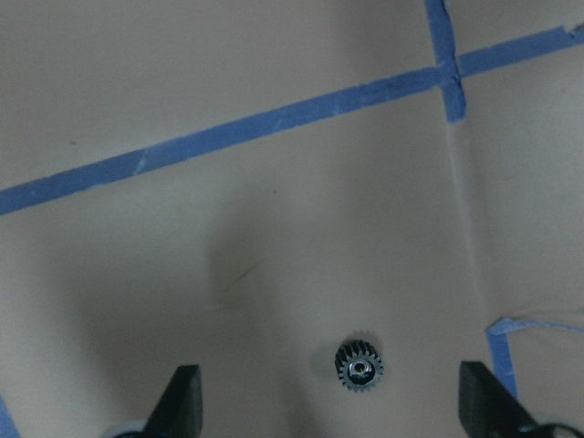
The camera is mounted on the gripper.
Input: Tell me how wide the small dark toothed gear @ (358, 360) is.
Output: About 2.2 cm.
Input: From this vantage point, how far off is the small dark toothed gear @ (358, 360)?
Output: About 20.2 cm.
